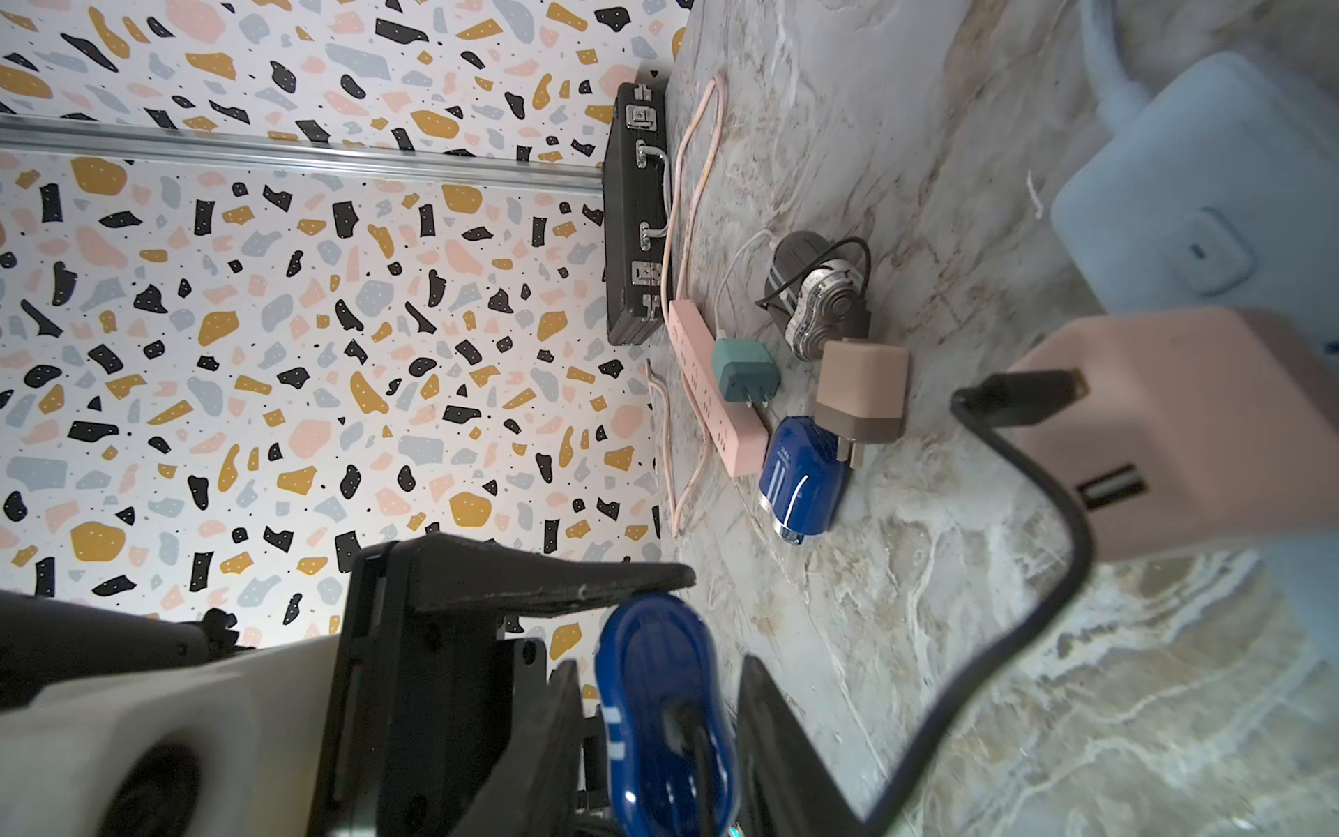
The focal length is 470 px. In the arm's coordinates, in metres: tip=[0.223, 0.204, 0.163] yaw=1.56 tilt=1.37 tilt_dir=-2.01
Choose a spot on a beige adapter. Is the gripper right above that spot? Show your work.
Beige adapter: at (1192, 448)
Spot straight below the gripper: (661, 682)
Offset right in the picture ≈ 0.035 m
Offset up in the picture ≈ 0.047 m
Picture right, in the arm's axes = (cos(yaw), sin(yaw)) = (cos(1.56), sin(1.56)) = (0.011, 1.000)
Picture up, in the arm's axes = (-sin(yaw), cos(yaw)) = (-1.000, 0.011)
Move = offset right × picture right + offset up × picture up = 0.035 × (0.011, 1.000) + 0.047 × (-1.000, 0.011) = (-0.047, 0.036) m
New position = tip + move = (0.223, 0.204) + (-0.047, 0.036) = (0.176, 0.240) m
Distance to move = √((-0.047)² + 0.036²) = 0.059 m
Lined up (within 0.02 m)? 0.059 ≥ 0.02, so no
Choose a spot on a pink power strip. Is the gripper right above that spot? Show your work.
Pink power strip: at (736, 428)
Spot straight below the gripper: (661, 682)
Offset right in the picture ≈ -0.250 m (measured parallel to the ground, though from here the point appears right of the landing spot)
Offset up in the picture ≈ 0.031 m
Picture right, in the arm's axes = (cos(yaw), sin(yaw)) = (cos(1.56), sin(1.56)) = (0.011, 1.000)
Picture up, in the arm's axes = (-sin(yaw), cos(yaw)) = (-1.000, 0.011)
Move = offset right × picture right + offset up × picture up = -0.250 × (0.011, 1.000) + 0.031 × (-1.000, 0.011) = (-0.034, -0.250) m
New position = tip + move = (0.223, 0.204) + (-0.034, -0.250) = (0.189, -0.046) m
Distance to move = √((-0.034)² + (-0.250)²) = 0.252 m
Lined up (within 0.02 m)? 0.252 ≥ 0.02, so no
